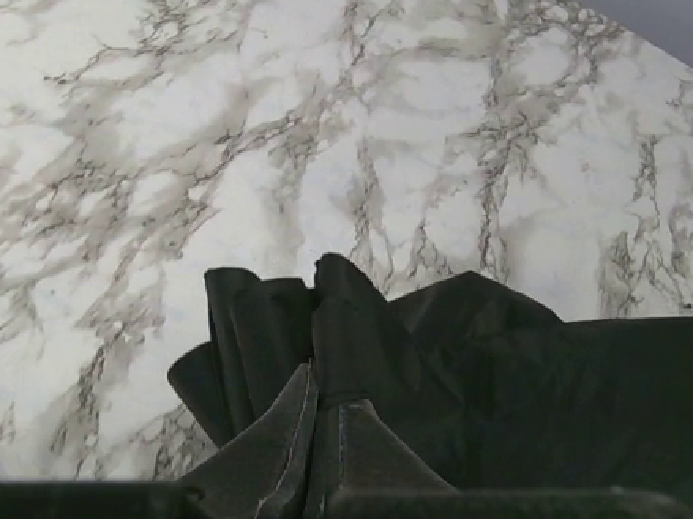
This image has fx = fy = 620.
### Need depth of pixel (539,212) from the camera. (in centimetres) Use a full sentence.
Pixel (539,212) sits 48.7 cm from the camera.

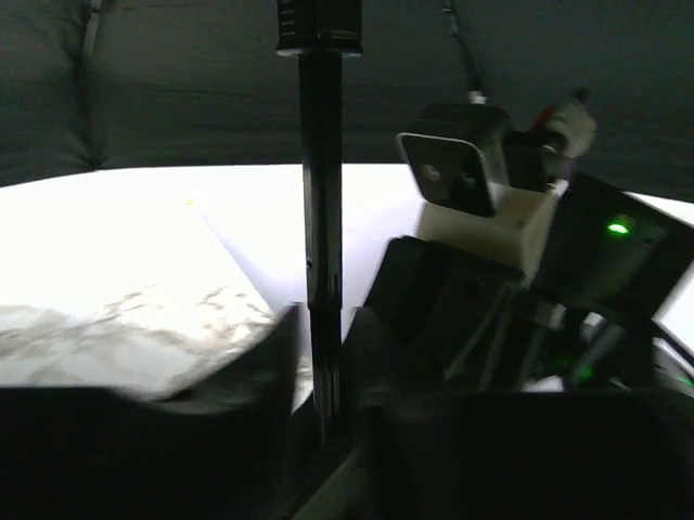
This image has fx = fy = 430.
### Need depth of pixel (15,291) from the camera. (in centimetres) Use a full sentence.
Pixel (15,291) sits 49.8 cm from the camera.

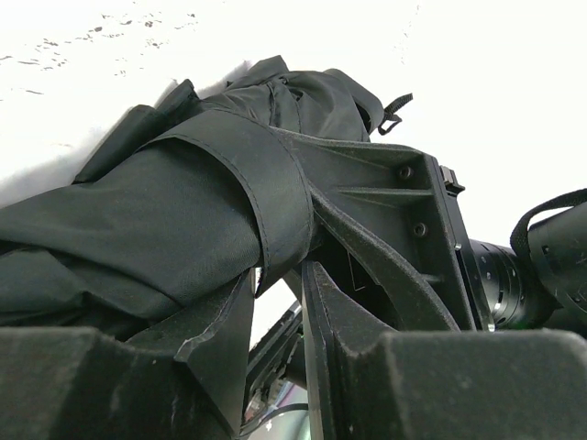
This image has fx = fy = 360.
### Need depth of pixel (265,176) from the camera. (in centimetres) Use a full sentence.
Pixel (265,176) sits 12.0 cm from the camera.

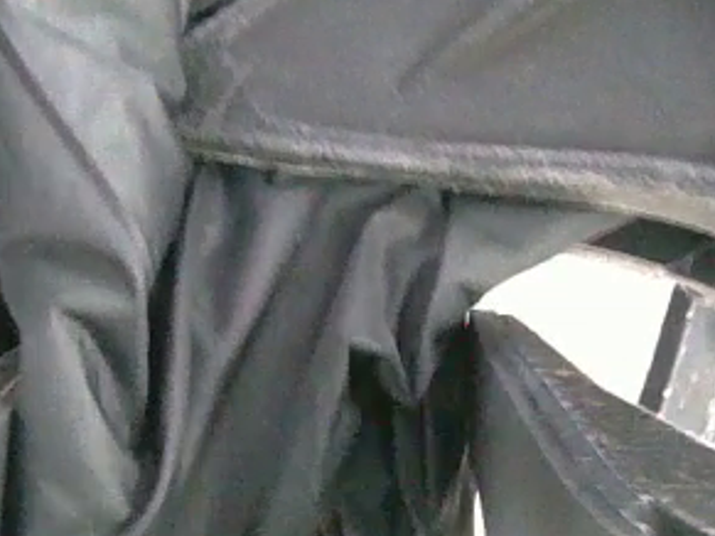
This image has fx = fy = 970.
### Need depth of pixel (79,70) from the camera. (in centimetres) Use a full sentence.
Pixel (79,70) sits 10.5 cm from the camera.

